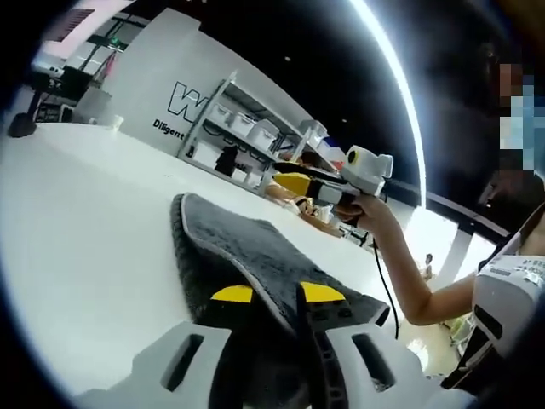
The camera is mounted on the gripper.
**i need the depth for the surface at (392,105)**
about 2.20 meters

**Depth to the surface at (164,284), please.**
about 0.13 meters

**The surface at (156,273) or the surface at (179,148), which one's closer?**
the surface at (156,273)

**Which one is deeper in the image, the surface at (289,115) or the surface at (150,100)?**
the surface at (289,115)

